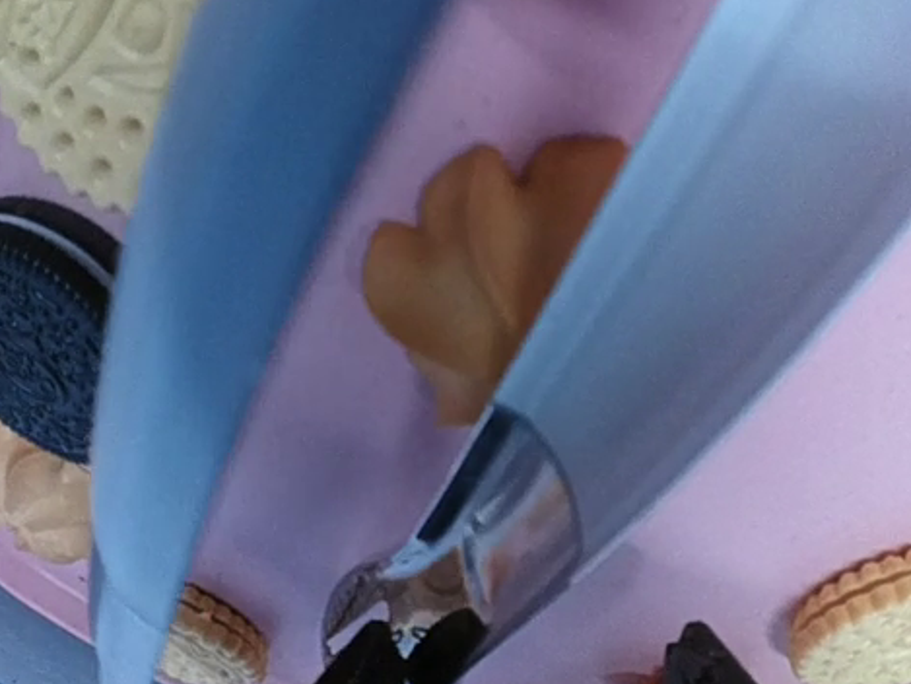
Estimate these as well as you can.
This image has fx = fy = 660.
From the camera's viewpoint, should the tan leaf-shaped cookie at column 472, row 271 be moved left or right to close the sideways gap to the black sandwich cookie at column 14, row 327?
Left
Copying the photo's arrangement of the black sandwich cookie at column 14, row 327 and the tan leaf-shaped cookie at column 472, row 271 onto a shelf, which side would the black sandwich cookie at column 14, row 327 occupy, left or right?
Left
